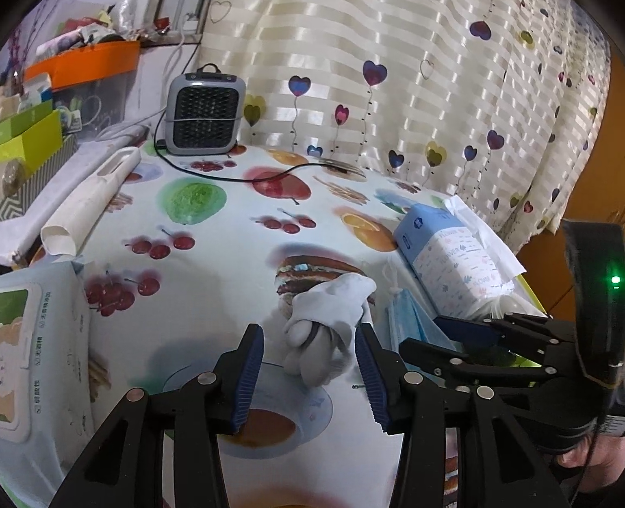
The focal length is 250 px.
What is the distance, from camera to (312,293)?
156 millimetres

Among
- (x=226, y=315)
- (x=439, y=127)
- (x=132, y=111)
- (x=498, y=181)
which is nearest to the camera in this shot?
(x=226, y=315)

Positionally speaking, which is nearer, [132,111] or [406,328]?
[406,328]

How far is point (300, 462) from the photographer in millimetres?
111

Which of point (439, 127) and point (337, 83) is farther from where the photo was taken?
point (439, 127)

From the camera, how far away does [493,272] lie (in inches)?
8.02

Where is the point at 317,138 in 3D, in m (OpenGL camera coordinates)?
(0.013, 0.260, -0.524)

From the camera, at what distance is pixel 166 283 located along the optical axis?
0.572ft

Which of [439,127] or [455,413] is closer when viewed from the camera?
[455,413]

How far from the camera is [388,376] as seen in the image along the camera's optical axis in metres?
0.077

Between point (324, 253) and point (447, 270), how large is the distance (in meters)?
0.127

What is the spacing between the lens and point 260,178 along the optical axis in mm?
338

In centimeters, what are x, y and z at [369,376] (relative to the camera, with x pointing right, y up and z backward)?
(2.3, -4.9, -9.1)

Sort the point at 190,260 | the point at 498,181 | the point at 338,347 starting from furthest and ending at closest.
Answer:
the point at 498,181, the point at 190,260, the point at 338,347

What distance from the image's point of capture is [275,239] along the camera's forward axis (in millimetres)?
250

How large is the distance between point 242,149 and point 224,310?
0.327m

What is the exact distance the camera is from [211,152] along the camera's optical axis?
1.141 feet

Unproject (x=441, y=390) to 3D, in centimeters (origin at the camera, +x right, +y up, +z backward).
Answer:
(4.3, -4.5, -6.6)

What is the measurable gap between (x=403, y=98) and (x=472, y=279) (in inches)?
19.67

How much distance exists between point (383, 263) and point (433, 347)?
0.467ft

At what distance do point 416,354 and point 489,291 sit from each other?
0.109m

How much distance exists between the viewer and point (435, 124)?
550 mm

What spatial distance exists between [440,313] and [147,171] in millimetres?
407
